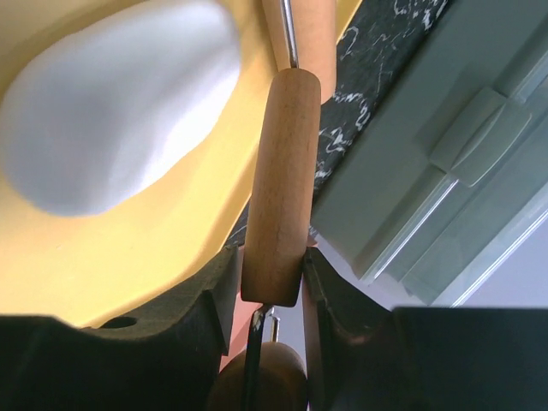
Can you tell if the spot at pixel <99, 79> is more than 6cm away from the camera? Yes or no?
yes

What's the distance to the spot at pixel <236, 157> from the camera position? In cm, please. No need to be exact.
24cm

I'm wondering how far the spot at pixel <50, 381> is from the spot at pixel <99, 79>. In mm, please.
111mm

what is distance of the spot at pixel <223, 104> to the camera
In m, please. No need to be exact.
0.19m

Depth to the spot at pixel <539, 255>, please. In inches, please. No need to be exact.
22in

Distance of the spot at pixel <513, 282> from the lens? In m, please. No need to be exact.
0.57m

